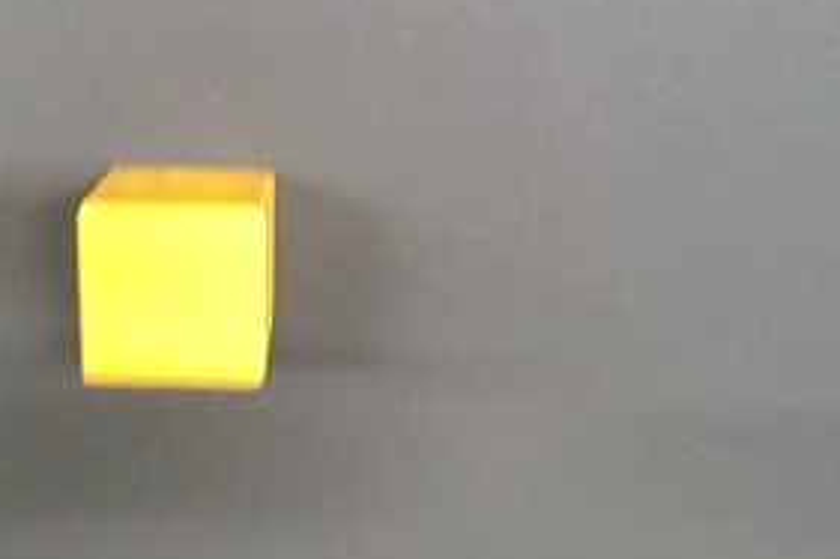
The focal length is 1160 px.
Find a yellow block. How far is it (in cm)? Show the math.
Pixel: (171, 237)
Opposite edges: (79, 279), (273, 279)
Span in the image = 273 − 79 = 194 px
Physical span ≈ 4.9 cm
Distance = focal length × physical span ÷ span in the image = 1160 × 4.9 ÷ 194 = 29.3 cm
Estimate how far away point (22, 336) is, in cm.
35.0
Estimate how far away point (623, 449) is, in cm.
35.3
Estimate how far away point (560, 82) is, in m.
0.33
